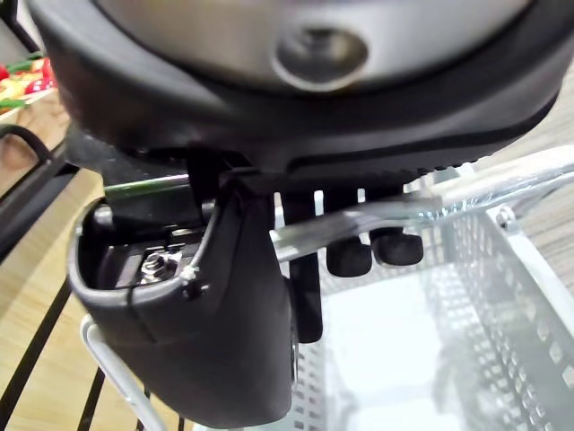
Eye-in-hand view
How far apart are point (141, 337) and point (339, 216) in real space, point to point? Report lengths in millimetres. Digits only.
73
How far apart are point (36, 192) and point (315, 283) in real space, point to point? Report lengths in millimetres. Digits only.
414
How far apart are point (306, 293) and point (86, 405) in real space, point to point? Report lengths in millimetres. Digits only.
376
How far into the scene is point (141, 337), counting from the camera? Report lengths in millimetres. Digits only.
49
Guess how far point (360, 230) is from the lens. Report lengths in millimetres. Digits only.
103
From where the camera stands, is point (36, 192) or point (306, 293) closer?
point (306, 293)
